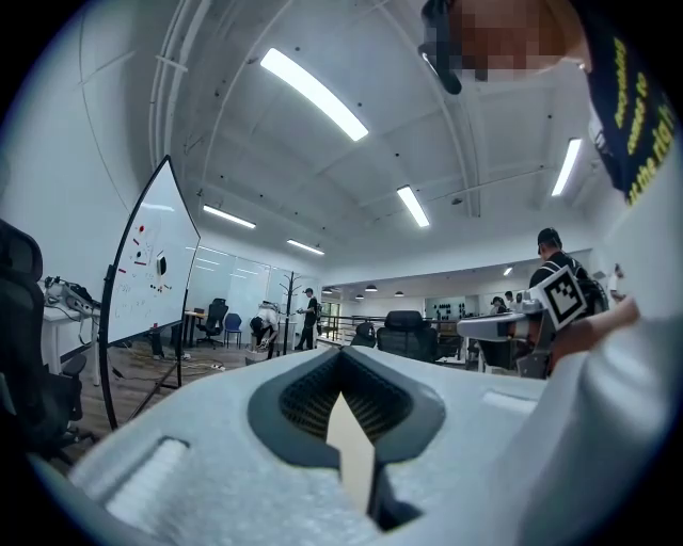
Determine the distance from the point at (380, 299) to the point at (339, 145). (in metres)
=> 4.44 m
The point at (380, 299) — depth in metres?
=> 5.23 m
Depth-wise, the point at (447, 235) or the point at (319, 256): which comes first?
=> The point at (447, 235)
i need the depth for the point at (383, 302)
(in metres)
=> 5.13 m
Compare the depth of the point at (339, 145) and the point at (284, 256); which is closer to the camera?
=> The point at (339, 145)
